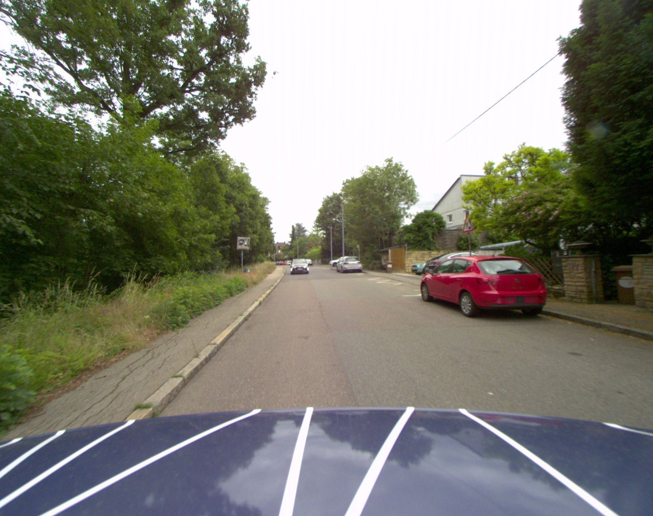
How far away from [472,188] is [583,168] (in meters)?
5.65

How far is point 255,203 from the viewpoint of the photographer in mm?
25544

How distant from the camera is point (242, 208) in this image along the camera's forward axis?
23.3 meters

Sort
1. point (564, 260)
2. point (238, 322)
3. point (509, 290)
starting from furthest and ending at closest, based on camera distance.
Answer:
point (564, 260) > point (238, 322) > point (509, 290)

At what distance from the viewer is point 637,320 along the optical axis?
636 centimetres

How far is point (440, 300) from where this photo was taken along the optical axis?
328 inches

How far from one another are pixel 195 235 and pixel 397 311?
10767 millimetres

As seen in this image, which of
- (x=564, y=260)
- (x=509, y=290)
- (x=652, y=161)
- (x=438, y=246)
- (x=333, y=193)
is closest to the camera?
(x=652, y=161)

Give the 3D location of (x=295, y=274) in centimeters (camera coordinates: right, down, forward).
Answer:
(-312, 157, 2845)

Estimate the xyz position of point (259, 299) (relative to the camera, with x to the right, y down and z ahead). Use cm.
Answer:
(-259, 158, 1120)

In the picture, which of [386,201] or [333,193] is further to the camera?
[333,193]

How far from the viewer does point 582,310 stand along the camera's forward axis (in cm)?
748

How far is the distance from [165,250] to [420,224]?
19117 mm

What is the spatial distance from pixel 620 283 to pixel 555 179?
17.3 feet

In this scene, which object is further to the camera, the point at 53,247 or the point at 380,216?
the point at 380,216

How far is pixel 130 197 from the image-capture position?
877 centimetres

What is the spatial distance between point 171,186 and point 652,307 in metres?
13.8

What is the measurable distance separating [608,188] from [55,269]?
1238 centimetres

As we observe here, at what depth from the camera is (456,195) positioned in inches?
1390

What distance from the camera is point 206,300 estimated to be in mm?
8615

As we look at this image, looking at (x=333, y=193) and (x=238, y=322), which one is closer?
(x=238, y=322)

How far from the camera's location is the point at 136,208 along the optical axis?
9.05m

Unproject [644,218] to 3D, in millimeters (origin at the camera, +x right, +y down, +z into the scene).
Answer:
(6520, -807, 6524)
